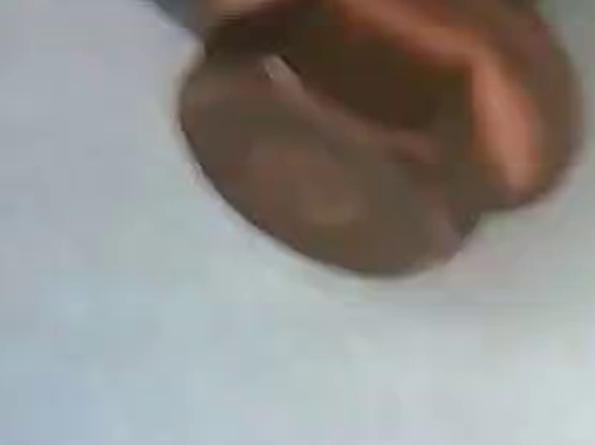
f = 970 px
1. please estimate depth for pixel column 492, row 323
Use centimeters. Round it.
About 12 centimeters.
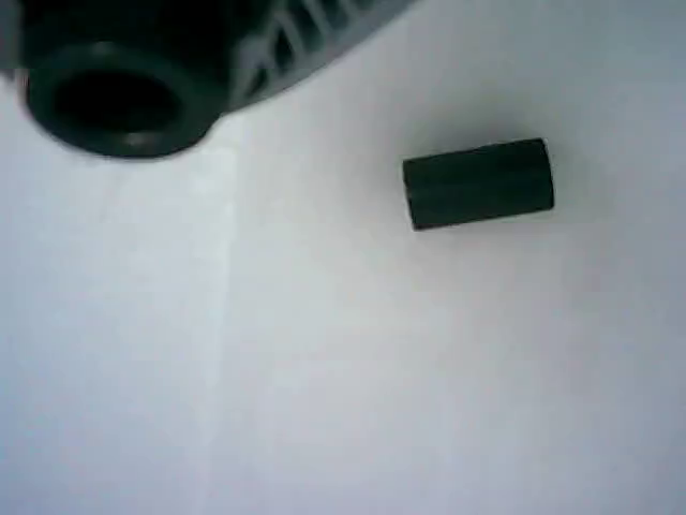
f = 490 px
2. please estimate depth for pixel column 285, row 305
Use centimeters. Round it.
About 21 centimeters.
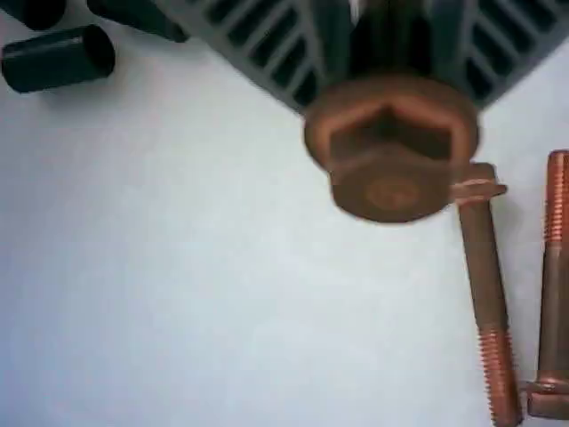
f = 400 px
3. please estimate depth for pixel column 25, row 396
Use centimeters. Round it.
About 25 centimeters.
